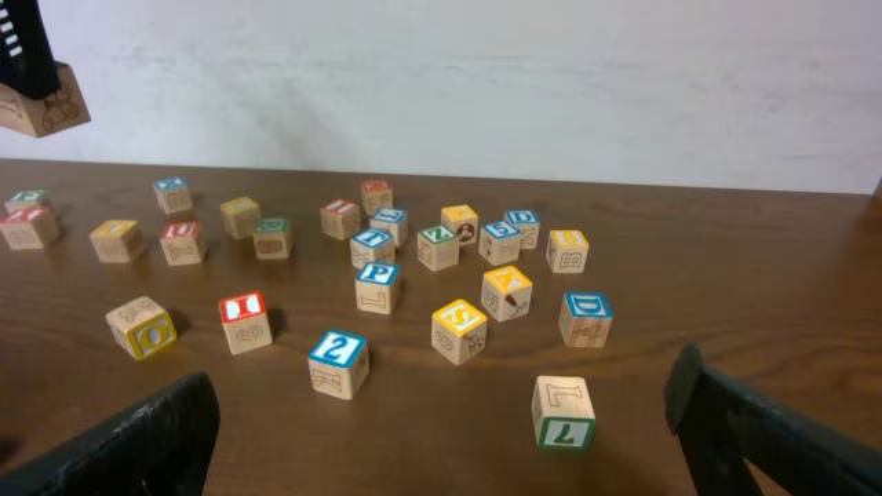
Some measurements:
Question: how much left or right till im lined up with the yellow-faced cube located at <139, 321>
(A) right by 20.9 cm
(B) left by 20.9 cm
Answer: (B) left by 20.9 cm

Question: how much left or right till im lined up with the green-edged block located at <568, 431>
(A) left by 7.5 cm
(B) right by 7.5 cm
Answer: (B) right by 7.5 cm

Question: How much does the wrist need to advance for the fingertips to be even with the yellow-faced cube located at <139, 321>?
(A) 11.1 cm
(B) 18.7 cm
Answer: (B) 18.7 cm

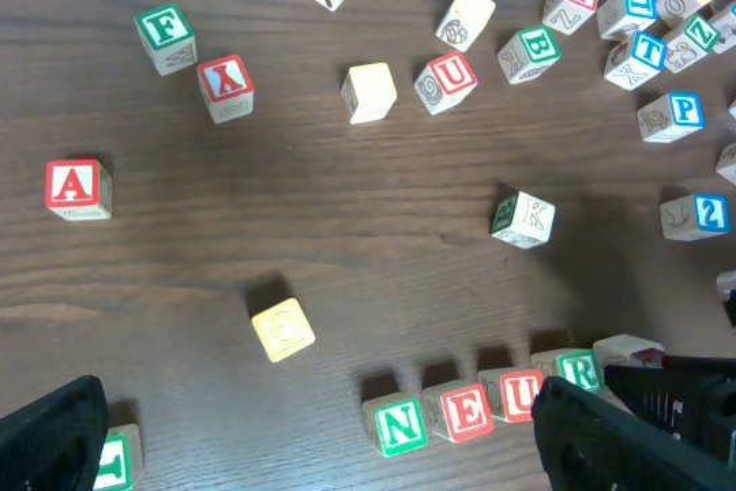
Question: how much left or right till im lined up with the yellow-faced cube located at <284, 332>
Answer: Left by 1.9 cm.

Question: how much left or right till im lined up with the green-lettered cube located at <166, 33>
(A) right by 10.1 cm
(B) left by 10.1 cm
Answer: (B) left by 10.1 cm

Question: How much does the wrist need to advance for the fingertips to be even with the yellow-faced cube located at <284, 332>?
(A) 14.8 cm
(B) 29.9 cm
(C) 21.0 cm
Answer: (A) 14.8 cm

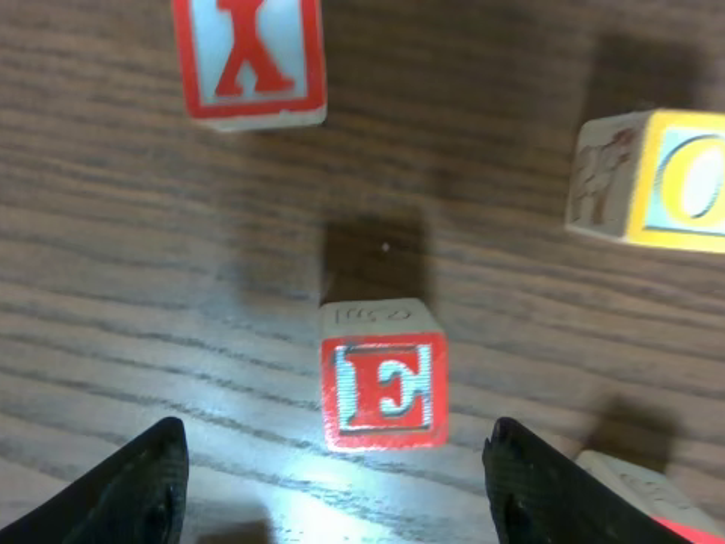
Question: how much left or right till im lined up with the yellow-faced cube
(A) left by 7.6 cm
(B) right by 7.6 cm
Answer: (B) right by 7.6 cm

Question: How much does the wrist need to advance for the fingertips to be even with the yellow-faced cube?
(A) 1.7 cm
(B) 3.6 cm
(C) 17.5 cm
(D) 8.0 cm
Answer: (B) 3.6 cm

